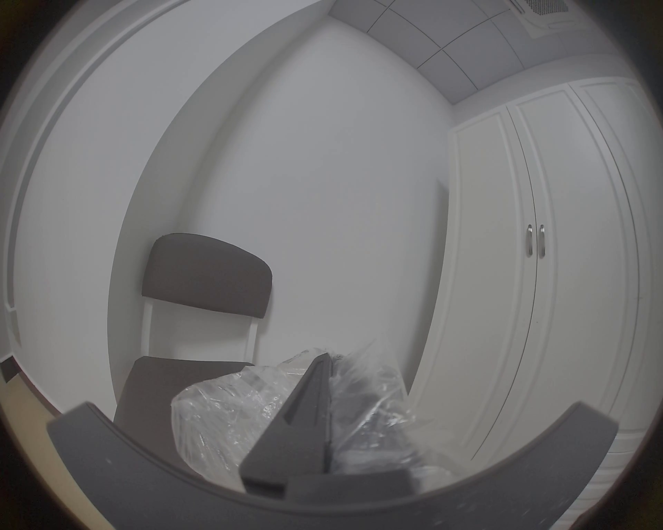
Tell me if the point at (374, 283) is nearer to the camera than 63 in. yes
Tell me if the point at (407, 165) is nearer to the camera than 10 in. no
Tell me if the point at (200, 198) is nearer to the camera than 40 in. yes
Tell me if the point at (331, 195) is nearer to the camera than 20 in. no
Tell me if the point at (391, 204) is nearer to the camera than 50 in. yes
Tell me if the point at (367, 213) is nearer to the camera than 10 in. no
